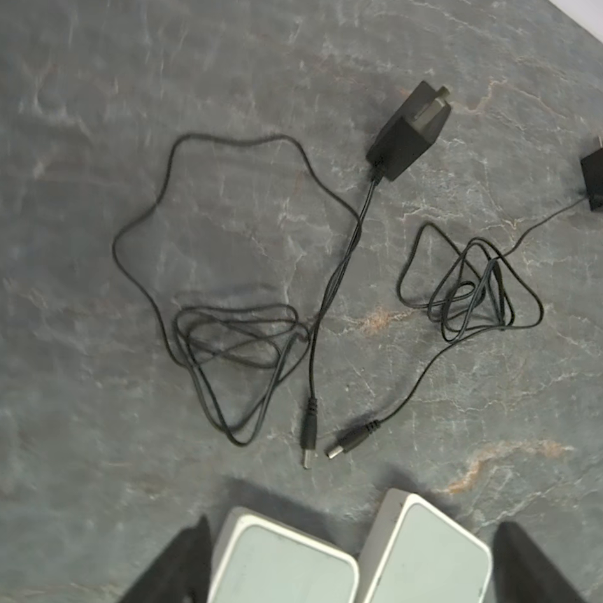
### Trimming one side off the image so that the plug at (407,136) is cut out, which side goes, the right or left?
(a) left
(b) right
(b) right

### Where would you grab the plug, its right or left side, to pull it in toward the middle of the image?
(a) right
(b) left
(b) left

